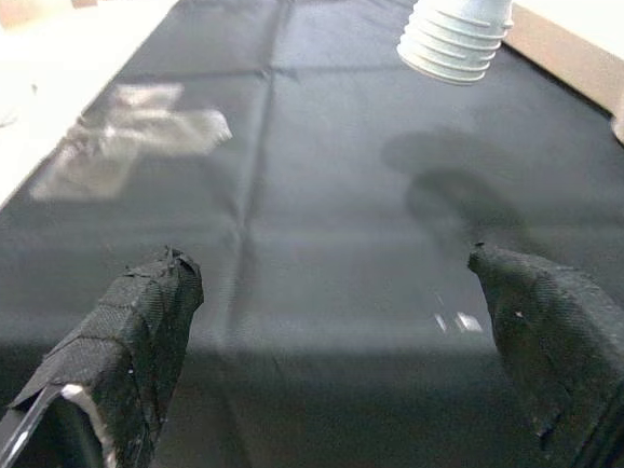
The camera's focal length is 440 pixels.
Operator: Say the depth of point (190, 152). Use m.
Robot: 0.290
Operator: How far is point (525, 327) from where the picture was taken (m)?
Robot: 0.082
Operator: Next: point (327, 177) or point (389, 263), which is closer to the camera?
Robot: point (389, 263)
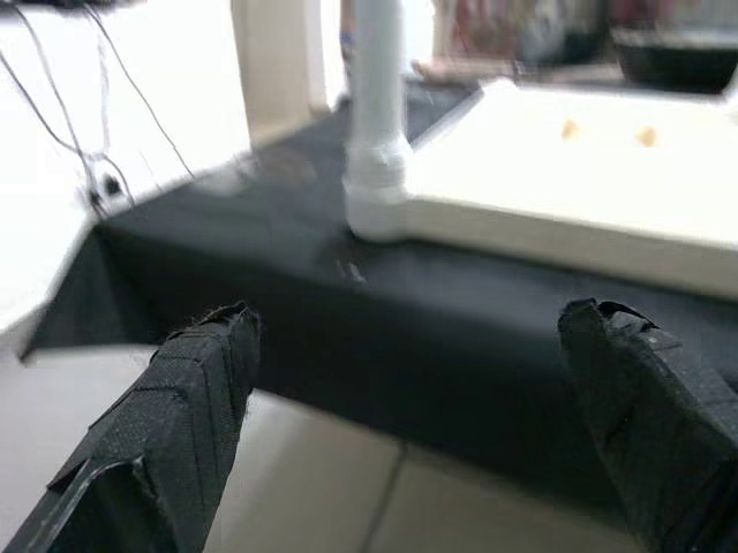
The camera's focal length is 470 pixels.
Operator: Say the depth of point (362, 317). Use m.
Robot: 0.324
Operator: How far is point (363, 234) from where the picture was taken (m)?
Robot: 0.376
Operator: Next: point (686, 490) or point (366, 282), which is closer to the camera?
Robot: point (686, 490)
